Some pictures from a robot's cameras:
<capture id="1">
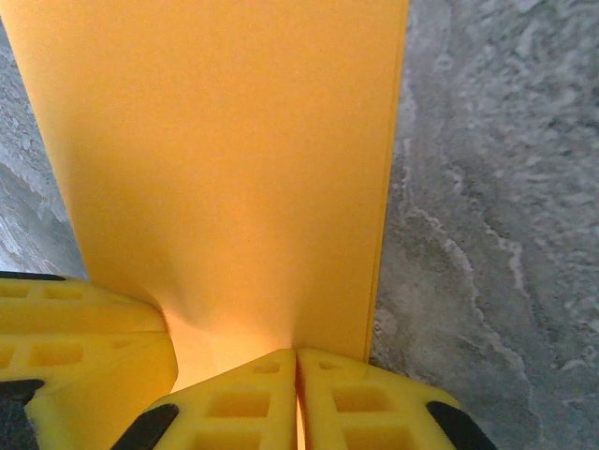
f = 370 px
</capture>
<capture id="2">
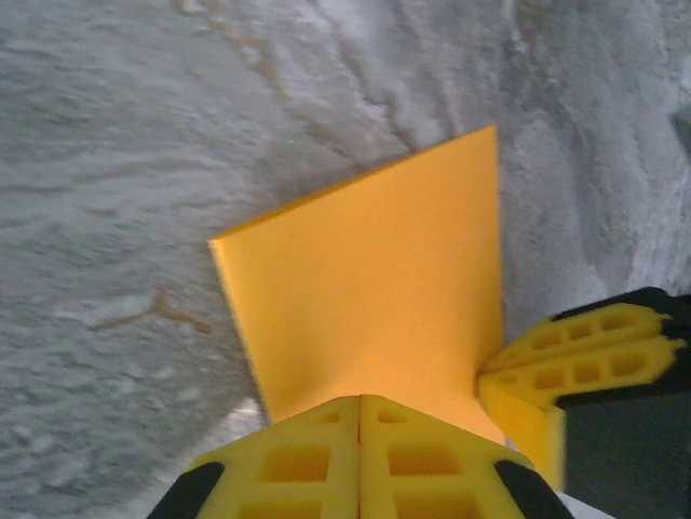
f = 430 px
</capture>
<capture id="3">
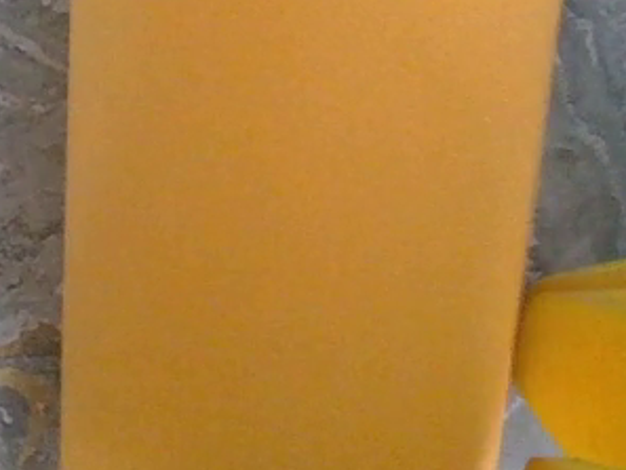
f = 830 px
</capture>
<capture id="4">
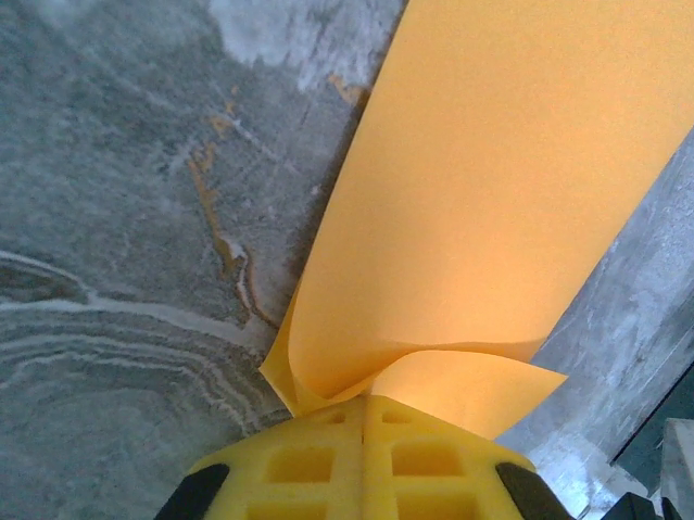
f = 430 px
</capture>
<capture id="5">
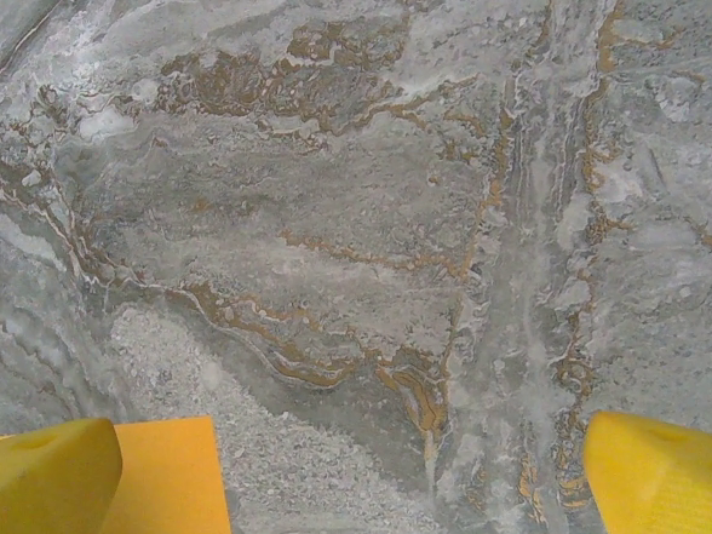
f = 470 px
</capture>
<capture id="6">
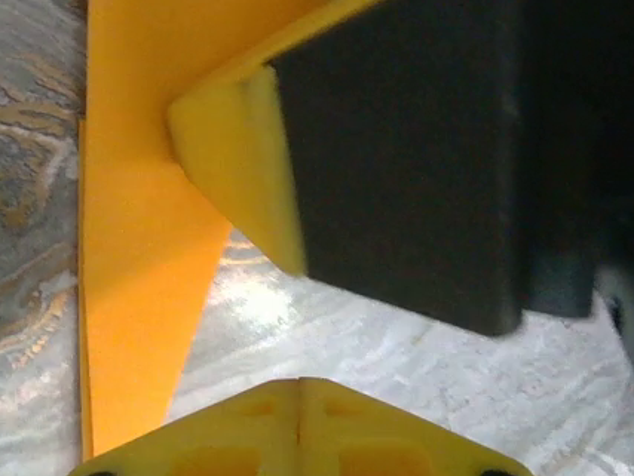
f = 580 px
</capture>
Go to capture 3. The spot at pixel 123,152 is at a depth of 8.1 cm.
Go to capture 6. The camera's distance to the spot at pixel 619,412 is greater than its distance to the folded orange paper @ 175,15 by 19.3 cm.
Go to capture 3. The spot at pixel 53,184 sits 10.5 cm from the camera.
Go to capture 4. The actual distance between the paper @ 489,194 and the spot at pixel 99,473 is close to 7.6 cm.
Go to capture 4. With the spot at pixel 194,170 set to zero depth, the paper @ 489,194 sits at 2.9 cm.
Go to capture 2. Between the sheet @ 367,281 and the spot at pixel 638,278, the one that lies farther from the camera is the spot at pixel 638,278.
